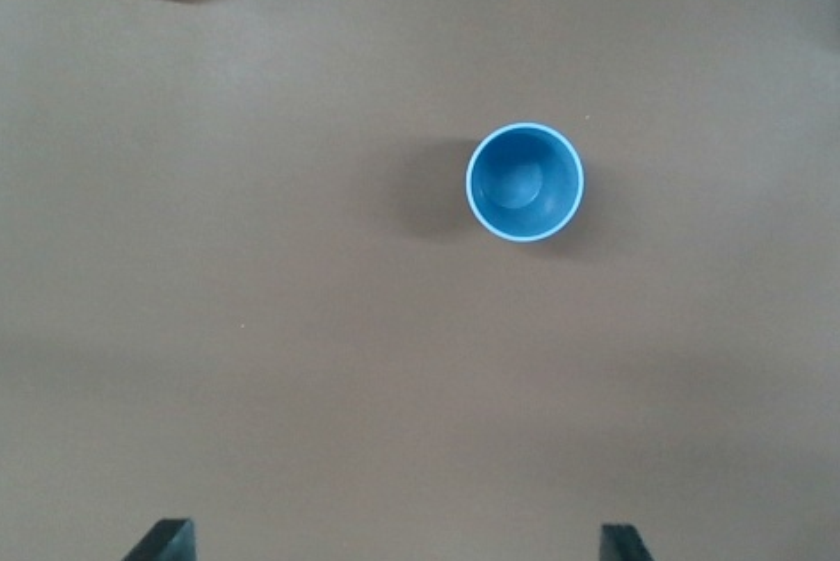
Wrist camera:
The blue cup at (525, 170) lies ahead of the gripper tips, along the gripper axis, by 408mm.
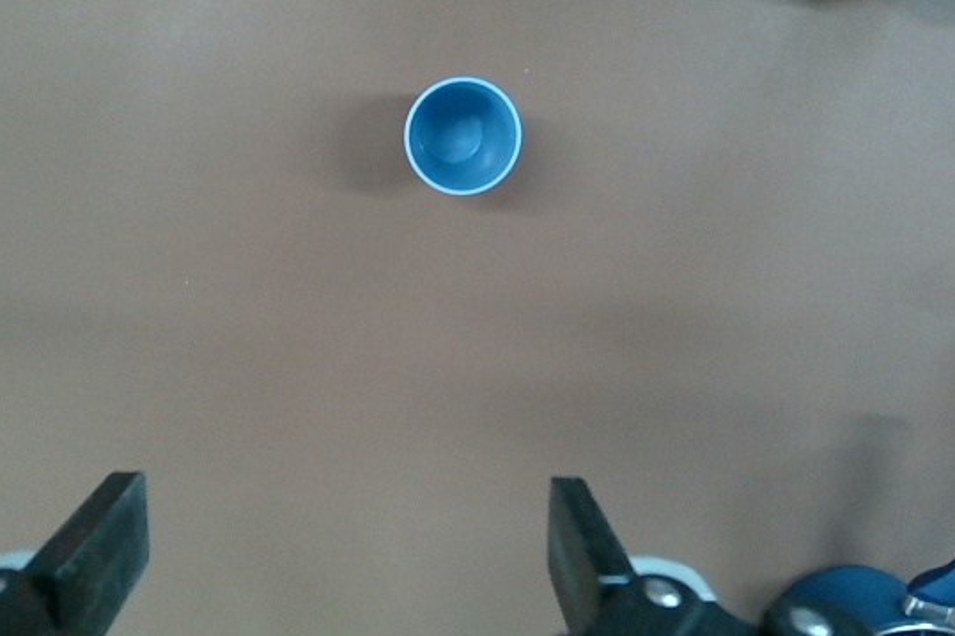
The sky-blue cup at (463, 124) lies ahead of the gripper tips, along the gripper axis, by 410mm.
